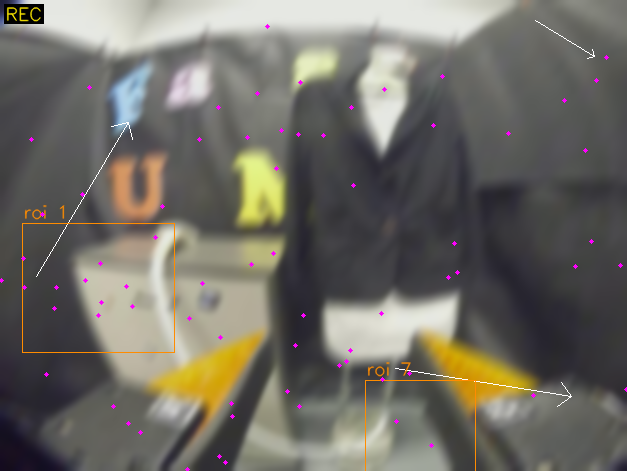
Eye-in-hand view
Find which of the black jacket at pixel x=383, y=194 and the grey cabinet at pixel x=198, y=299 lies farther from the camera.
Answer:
the black jacket
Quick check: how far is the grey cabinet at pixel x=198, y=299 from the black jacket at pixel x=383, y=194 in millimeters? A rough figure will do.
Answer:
roughly 469 millimeters
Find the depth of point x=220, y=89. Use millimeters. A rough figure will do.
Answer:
roughly 1013 millimeters
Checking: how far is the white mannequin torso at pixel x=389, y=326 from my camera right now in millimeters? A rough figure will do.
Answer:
roughly 627 millimeters
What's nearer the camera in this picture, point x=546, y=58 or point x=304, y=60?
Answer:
point x=546, y=58
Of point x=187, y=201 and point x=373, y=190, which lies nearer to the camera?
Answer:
point x=373, y=190
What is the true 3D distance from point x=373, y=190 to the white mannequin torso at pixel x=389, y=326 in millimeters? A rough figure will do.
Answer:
roughly 364 millimeters
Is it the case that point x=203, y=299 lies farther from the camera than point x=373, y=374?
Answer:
no
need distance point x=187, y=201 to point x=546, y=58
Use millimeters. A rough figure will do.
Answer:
roughly 1433 millimeters
